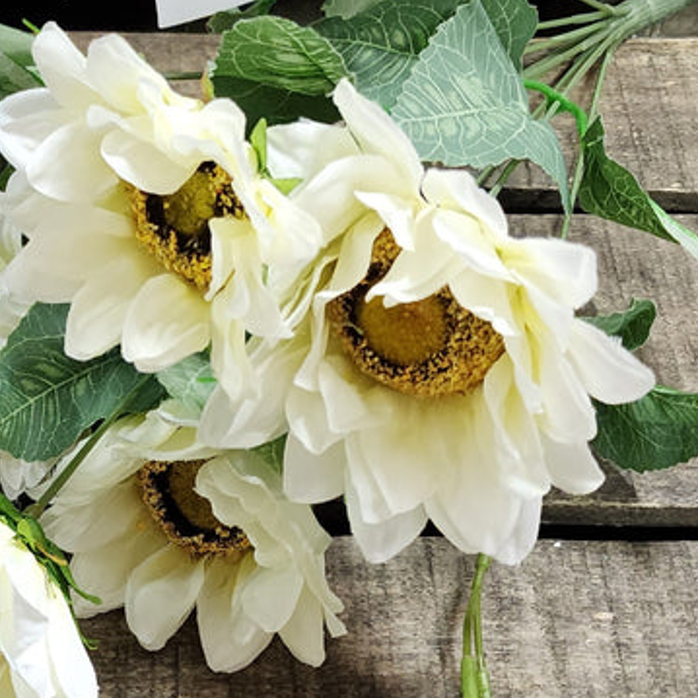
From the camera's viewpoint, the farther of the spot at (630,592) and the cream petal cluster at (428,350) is the spot at (630,592).
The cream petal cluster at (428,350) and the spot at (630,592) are 161mm apart.
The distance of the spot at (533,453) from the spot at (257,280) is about 75mm.
